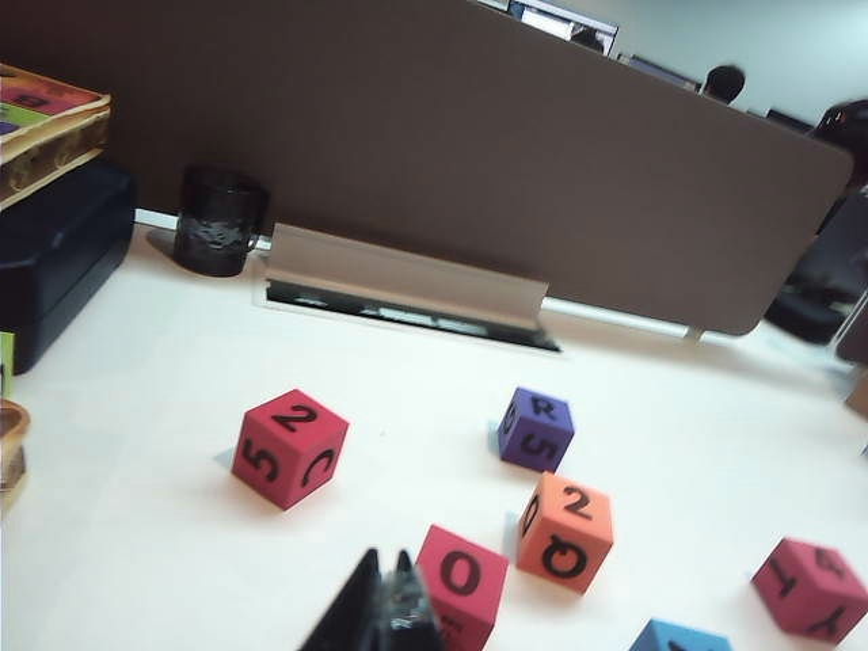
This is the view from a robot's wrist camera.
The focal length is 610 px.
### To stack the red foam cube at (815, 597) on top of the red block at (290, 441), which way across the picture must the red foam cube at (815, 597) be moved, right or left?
left

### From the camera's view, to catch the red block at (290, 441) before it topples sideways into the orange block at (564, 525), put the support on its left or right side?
right

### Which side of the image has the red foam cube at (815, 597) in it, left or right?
right

